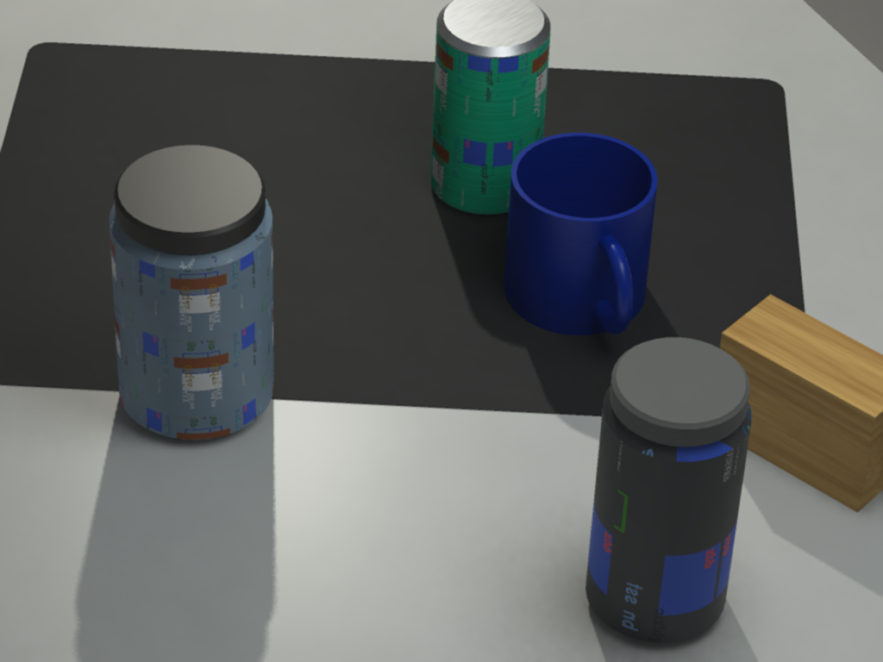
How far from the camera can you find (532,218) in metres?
1.523

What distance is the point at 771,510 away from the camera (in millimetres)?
1459

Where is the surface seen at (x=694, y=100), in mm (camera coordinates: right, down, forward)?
(160, -146, 1740)

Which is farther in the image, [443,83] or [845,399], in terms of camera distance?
[443,83]

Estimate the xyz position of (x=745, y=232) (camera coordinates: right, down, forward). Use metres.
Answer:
(0.181, -0.059, 1.639)

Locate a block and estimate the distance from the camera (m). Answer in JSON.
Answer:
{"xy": [812, 400], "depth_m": 1.440}

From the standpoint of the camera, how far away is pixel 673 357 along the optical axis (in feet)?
4.335

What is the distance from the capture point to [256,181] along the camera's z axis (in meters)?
1.425

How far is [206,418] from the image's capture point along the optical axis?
1.468 meters

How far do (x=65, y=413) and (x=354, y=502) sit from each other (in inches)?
6.75

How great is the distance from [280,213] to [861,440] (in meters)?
0.397

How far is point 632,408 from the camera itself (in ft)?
4.244

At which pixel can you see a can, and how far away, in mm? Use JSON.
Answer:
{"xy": [486, 99], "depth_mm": 1582}

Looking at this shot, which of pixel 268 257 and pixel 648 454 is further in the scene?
pixel 268 257

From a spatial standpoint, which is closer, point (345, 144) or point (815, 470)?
point (815, 470)

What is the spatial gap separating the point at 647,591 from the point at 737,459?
3.46 inches

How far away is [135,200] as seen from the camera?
55.50 inches

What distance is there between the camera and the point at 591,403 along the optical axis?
1.518 metres

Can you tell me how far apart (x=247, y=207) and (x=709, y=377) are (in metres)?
0.261
